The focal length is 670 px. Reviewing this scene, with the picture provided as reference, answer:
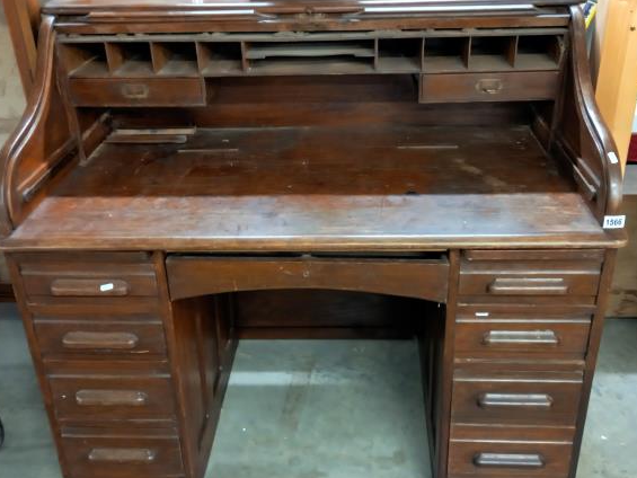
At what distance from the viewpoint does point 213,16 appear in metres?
1.57

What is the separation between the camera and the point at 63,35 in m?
1.62

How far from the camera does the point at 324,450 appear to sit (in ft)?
6.47

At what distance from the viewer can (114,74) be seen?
1657 mm

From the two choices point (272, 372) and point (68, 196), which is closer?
point (68, 196)

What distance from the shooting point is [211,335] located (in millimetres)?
2025

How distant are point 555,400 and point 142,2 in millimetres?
1377

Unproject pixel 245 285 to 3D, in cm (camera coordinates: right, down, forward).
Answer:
(-16, 10, 147)

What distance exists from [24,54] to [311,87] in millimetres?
793

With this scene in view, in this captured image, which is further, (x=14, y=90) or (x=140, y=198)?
(x=14, y=90)

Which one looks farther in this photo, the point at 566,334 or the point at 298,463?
the point at 298,463

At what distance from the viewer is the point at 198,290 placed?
4.90 ft

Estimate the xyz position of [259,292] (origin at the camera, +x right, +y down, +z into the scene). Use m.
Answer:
(-0.21, 0.19, 2.38)

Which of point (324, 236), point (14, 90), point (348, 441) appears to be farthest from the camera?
point (14, 90)

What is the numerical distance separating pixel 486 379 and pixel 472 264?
0.32 m

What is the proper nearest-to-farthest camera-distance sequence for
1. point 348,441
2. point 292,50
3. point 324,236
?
point 324,236
point 292,50
point 348,441

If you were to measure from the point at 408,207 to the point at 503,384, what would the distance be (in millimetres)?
487

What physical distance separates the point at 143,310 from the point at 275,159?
1.73 ft

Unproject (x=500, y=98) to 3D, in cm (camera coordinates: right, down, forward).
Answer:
(45, -35, 165)

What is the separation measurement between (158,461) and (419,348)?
960mm

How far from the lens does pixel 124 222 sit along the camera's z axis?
1480 mm

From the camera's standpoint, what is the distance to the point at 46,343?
158 centimetres

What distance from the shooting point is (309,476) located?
189 cm
